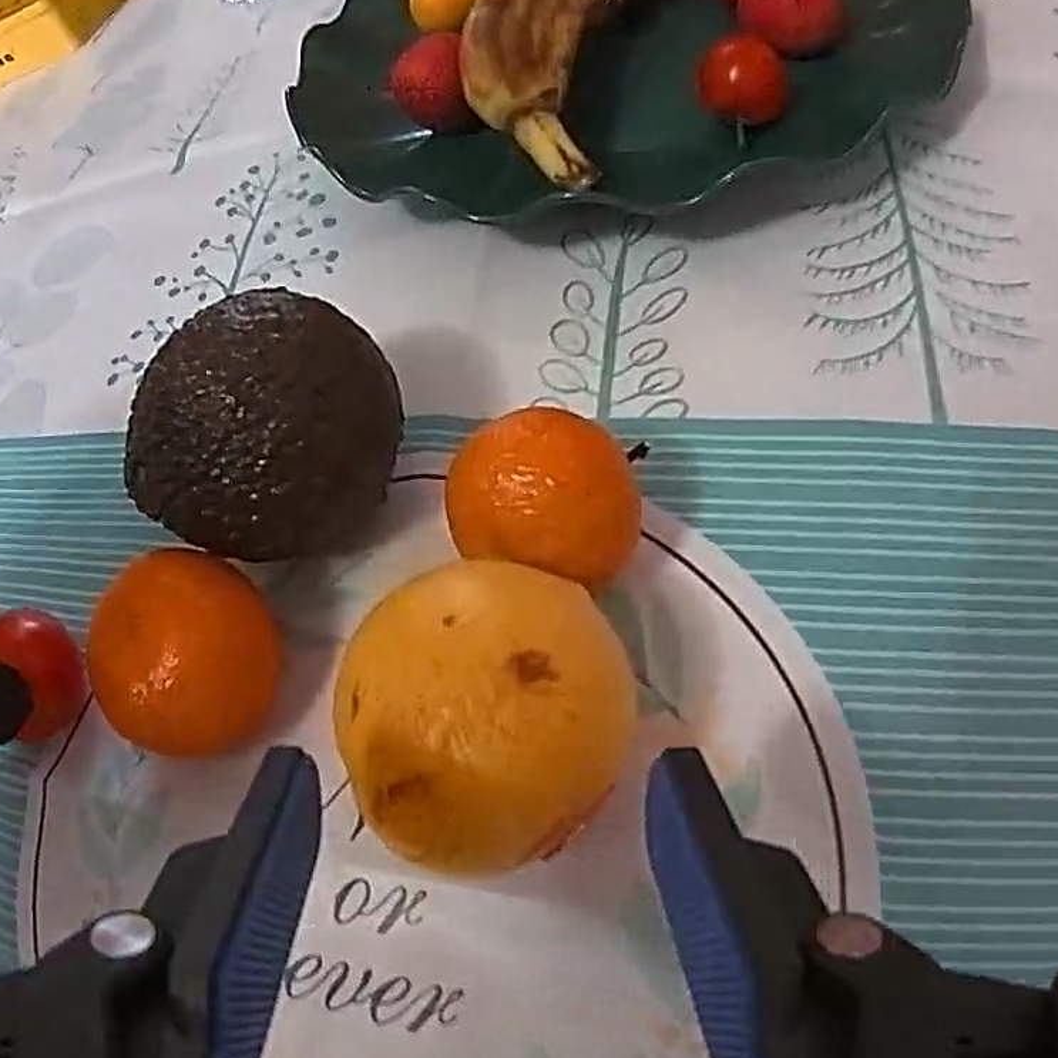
1. If you slide a sheet of paper up over the printed photo from its bottom edge, which of the avocado or the tomato at (32, 644) gets hidden first?
The tomato.
2. Which direction, left or right from the camera's perspective, does the tomato at (32, 644) travel if someone pushes it directly toward the avocado?
Right.
3. Which way, rightward or leftward in the camera's view, must the yellow fruit at (482, 689) be slid to knock into the tomato at (32, 644)?
Leftward.
4. If the yellow fruit at (482, 689) were pushed directly away from the avocado, would it move to the right or left in the image?
Right.
5. Which is nearer to bumping into the bottom border of the picture: the tomato at (32, 644) or the avocado?
The tomato.
